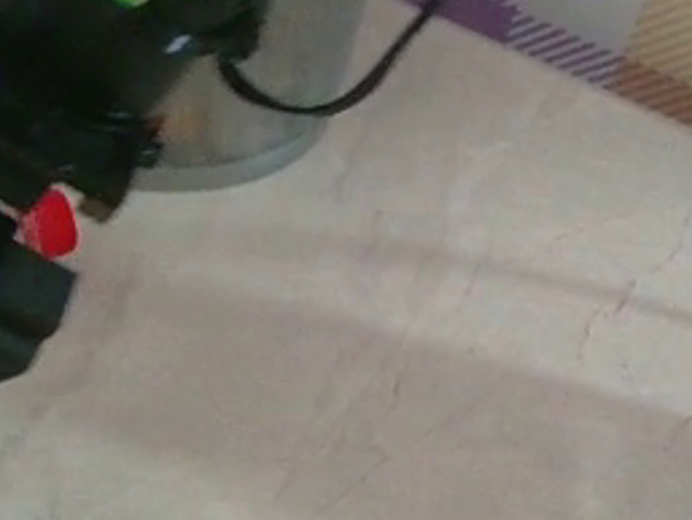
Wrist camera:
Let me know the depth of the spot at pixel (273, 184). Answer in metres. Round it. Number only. 0.59
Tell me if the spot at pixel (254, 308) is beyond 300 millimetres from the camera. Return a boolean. True
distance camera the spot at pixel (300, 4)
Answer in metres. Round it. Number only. 0.52
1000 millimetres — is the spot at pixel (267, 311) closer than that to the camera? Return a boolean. True
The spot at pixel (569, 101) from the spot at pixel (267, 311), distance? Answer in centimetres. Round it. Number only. 29
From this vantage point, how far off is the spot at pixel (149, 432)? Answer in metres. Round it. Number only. 0.46
